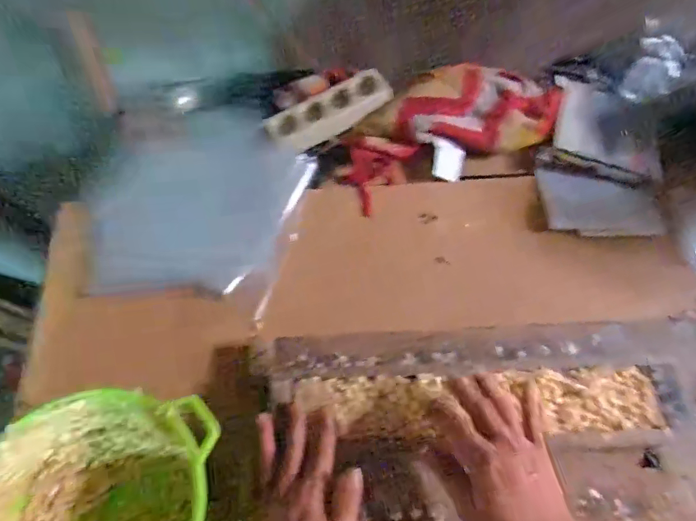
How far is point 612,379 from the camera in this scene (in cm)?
51.4

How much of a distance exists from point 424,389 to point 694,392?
0.303 metres

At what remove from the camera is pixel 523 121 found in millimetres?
709

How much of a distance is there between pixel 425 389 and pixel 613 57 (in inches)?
24.23

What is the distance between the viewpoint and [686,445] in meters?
0.509

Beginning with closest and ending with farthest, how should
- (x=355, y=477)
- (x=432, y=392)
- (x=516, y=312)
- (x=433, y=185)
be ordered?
1. (x=355, y=477)
2. (x=432, y=392)
3. (x=516, y=312)
4. (x=433, y=185)

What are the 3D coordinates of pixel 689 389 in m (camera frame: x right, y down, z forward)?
(0.373, 0.142, 0.527)

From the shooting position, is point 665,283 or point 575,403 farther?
point 665,283

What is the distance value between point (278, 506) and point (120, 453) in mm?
204

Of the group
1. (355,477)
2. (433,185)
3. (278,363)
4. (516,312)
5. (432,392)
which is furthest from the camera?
(433,185)

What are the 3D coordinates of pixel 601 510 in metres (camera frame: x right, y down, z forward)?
(0.255, 0.252, 0.485)

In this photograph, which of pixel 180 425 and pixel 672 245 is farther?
pixel 672 245

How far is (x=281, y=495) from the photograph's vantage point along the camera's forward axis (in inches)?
16.59

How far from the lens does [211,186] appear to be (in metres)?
0.673

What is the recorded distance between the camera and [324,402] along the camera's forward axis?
492 mm

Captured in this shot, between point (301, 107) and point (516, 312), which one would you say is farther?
point (301, 107)

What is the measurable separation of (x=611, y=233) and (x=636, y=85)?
0.270 metres

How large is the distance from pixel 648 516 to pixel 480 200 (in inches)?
16.35

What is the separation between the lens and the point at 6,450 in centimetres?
45.2

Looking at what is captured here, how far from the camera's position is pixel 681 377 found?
0.528m

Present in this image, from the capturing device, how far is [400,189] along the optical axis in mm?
694

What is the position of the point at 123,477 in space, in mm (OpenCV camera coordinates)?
(-233, 225, 501)

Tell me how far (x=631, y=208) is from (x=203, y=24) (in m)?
0.667
